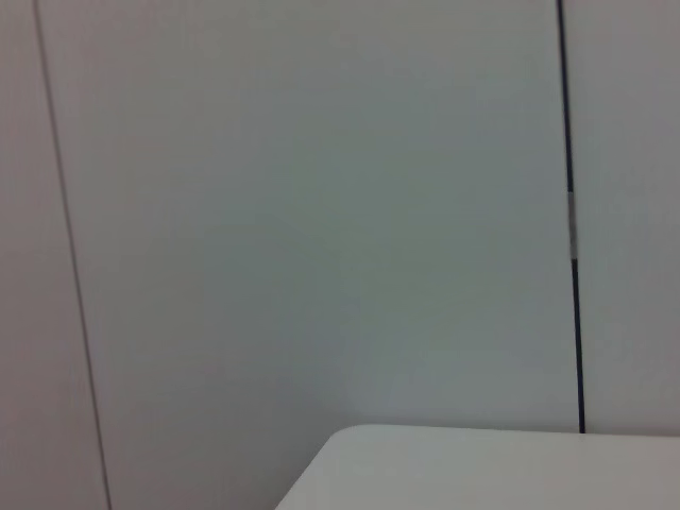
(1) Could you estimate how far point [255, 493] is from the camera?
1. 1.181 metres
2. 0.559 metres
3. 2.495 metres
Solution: 2
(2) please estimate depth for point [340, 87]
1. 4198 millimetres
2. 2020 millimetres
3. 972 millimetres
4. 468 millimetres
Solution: 4
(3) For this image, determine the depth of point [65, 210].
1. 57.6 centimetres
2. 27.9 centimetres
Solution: 1
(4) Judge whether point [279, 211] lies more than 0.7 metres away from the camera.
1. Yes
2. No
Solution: 2
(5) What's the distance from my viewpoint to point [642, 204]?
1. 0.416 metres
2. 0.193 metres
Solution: 1
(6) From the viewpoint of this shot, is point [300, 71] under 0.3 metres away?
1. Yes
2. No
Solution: 2
